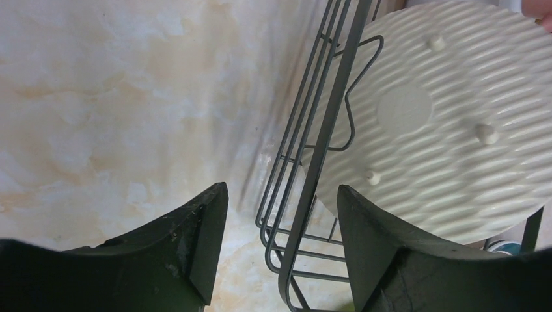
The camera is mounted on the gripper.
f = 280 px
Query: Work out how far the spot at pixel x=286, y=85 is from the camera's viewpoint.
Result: 25.4 cm
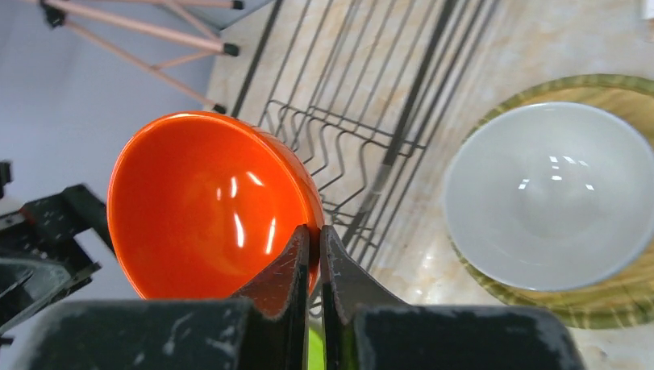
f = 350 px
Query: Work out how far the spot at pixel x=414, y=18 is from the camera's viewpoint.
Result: 41.0 cm
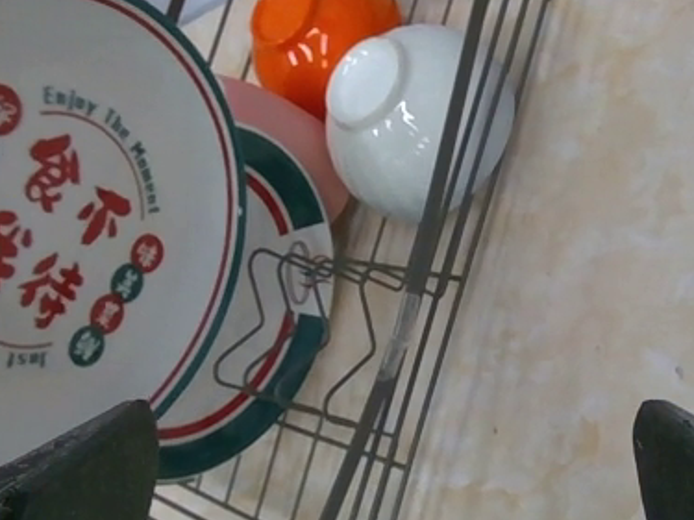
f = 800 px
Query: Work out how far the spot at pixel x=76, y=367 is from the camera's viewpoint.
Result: 34.7 cm
